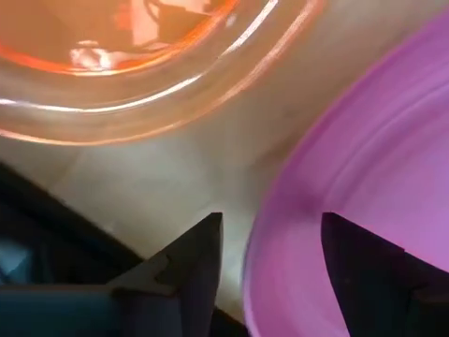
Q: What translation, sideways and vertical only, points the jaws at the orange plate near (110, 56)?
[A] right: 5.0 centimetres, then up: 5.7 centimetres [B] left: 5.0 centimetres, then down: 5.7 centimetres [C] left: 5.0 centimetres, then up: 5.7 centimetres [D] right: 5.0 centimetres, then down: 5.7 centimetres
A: C
